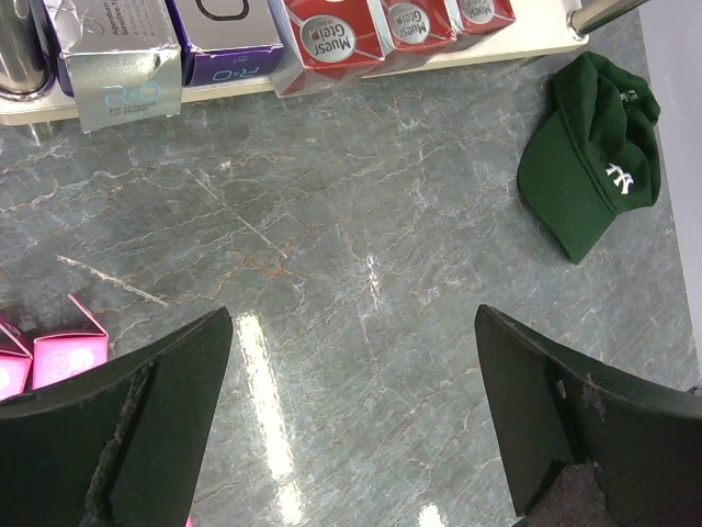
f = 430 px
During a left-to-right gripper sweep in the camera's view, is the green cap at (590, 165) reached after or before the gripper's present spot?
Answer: after
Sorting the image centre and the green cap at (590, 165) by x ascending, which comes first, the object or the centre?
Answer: the centre
